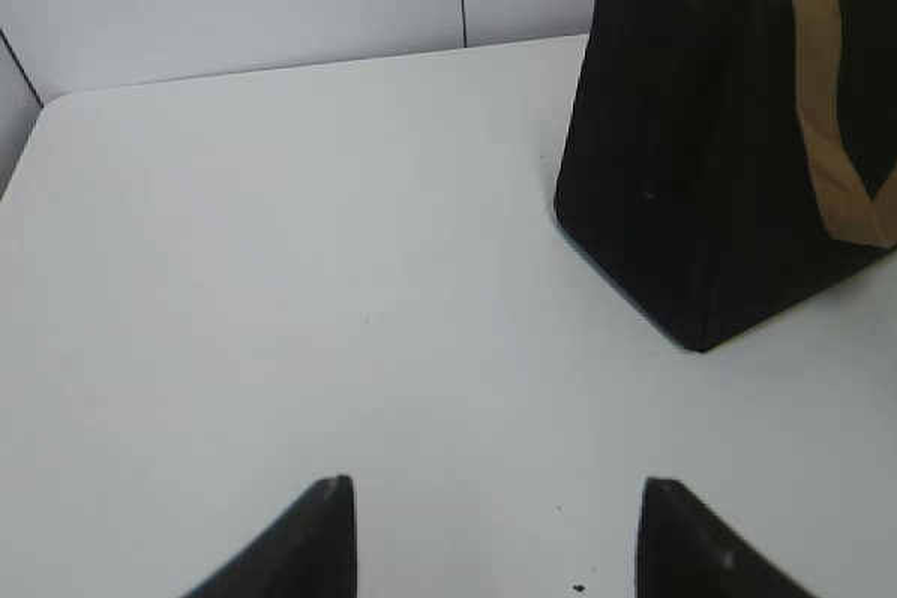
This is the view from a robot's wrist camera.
The bag @ <720, 165> is located 27.4 centimetres from the end effector's fingertips.
